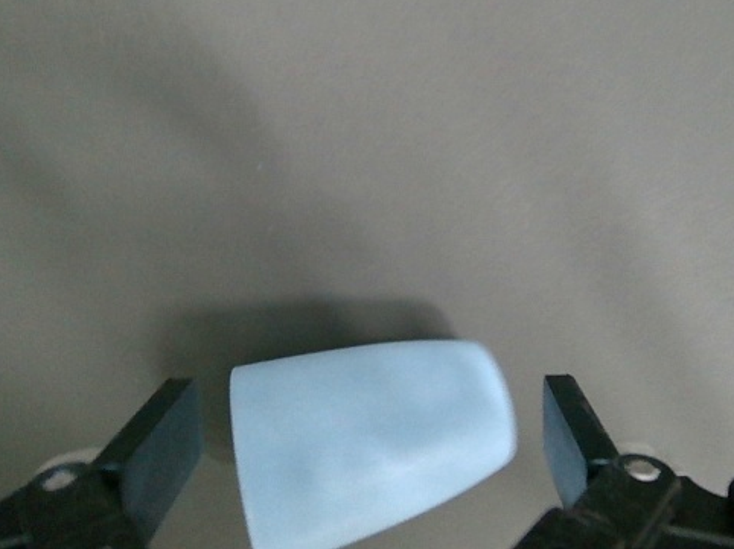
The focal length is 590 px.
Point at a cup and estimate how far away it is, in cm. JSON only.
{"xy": [370, 435], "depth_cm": 20.4}
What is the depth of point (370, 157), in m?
0.25
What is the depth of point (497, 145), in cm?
26.0
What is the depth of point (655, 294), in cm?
29.9
